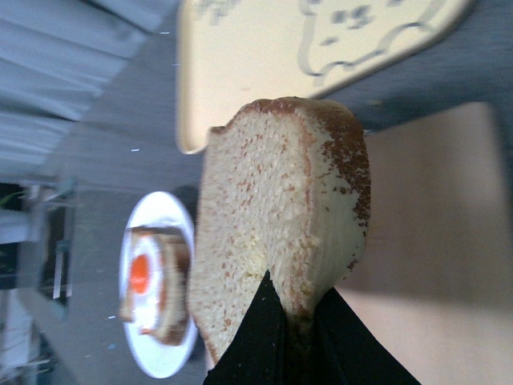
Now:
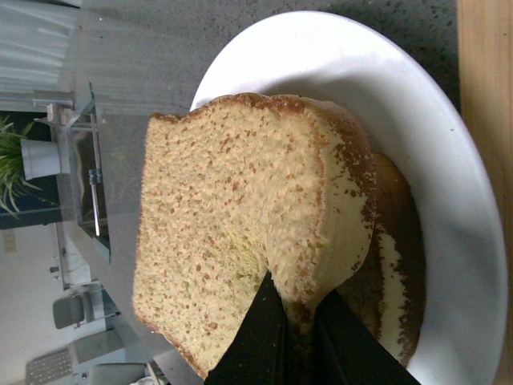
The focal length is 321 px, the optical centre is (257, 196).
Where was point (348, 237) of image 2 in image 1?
moved
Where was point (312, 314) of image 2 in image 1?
on the gripper
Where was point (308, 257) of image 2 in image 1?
moved
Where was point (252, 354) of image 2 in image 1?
on the gripper
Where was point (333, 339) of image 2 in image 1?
on the gripper
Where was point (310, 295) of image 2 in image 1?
on the gripper
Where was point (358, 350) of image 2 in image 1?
on the gripper
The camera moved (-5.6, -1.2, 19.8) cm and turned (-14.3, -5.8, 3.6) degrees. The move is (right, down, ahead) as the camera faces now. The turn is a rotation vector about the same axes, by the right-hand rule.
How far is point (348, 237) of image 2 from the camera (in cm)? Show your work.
Same point in image 1: it moved, so can't triangulate
Estimated depth ≈ 7.7 cm
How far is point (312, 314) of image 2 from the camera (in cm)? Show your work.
Same point in image 1: it moves with the camera, so can't triangulate
Estimated depth ≈ 7.5 cm
